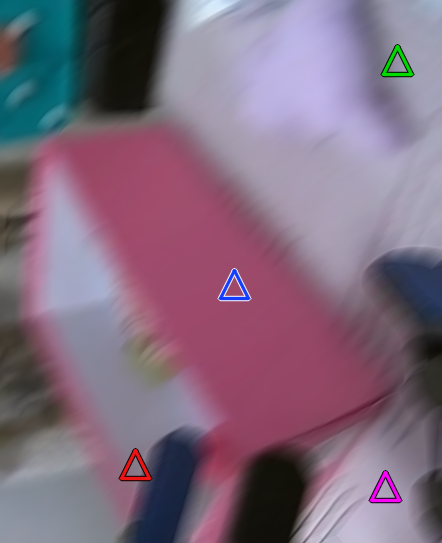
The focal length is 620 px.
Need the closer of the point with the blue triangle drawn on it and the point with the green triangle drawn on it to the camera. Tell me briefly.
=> The point with the green triangle drawn on it, it seems.
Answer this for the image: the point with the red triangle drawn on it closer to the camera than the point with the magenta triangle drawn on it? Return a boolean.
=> false
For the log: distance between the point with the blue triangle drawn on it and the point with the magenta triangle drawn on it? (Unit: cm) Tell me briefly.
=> My estimate is 15.4 centimetres.
